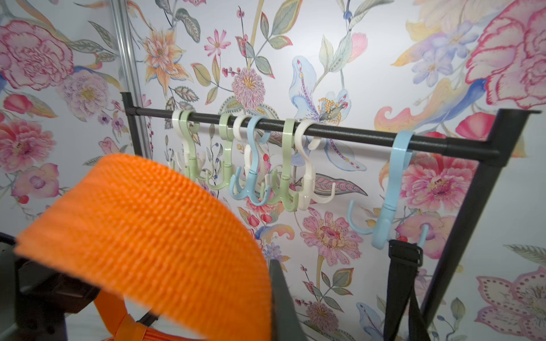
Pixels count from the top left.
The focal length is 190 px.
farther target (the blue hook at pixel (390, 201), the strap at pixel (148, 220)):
the blue hook
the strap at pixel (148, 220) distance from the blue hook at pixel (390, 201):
25.8 cm
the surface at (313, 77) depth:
41.8 cm
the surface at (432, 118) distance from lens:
33.7 cm
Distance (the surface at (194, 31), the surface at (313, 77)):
36.1 cm
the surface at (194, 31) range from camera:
52.8 cm
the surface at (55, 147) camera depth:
54.1 cm
